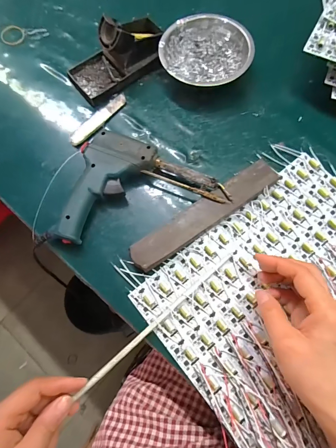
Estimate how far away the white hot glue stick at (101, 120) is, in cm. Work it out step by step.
Endpoints: (70, 144), (125, 97)
Physical size ≈ 10.0 cm
Size in pixels = √((125 − 70)² + (144 − 97)²) = 72 px
Focal length ≈ 290 px
Depth = focal length × physical size ÷ size in pixels = 290 × 10.0 ÷ 72 = 40.3 cm
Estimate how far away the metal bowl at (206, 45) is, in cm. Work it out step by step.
Endpoints: (157, 50), (255, 50)
Physical size ≈ 14.1 cm
Size in pixels = 255 − 157 = 98 px
Depth = focal length × physical size ÷ size in pixels = 290 × 14.1 ÷ 98 = 41.7 cm
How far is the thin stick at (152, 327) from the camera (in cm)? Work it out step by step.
Endpoints: (72, 399), (230, 253)
Physical size ≈ 23.1 cm
Size in pixels = √((230 − 72)² + (399 − 253)²) = 215 px
Depth = focal length × physical size ÷ size in pixels = 290 × 23.1 ÷ 215 = 31.2 cm
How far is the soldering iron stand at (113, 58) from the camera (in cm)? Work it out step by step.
Endpoints: (70, 81), (156, 25)
Physical size ≈ 14.6 cm
Size in pixels = √((156 − 70)² + (81 − 25)²) = 103 px
Depth = focal length × physical size ÷ size in pixels = 290 × 14.6 ÷ 103 = 41.1 cm
